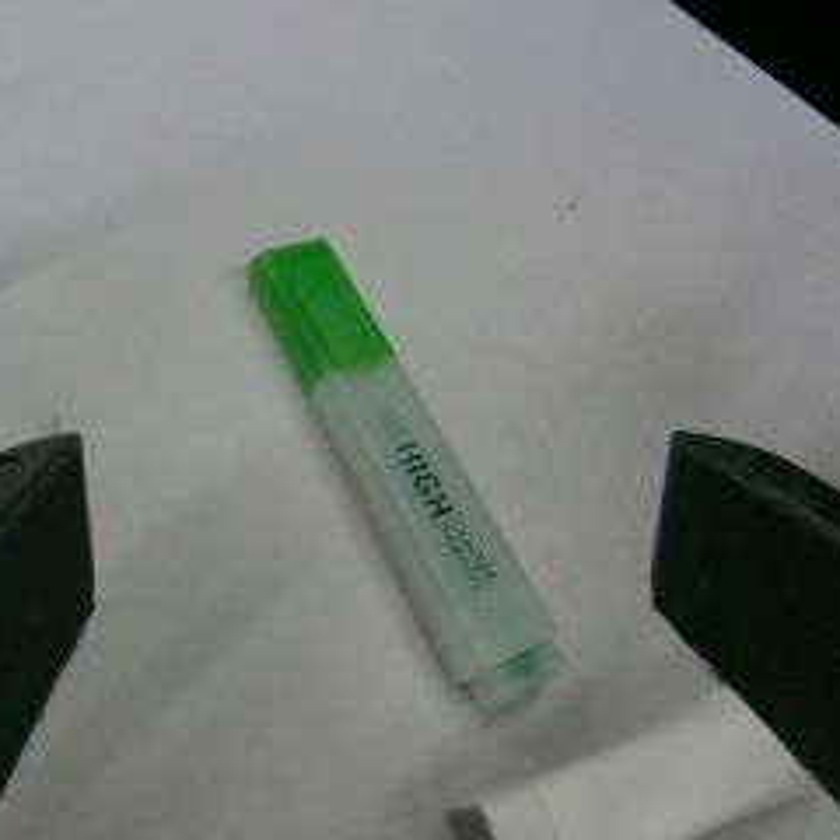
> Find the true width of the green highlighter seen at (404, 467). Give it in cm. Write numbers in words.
two centimetres
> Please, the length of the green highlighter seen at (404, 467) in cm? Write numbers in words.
twelve centimetres
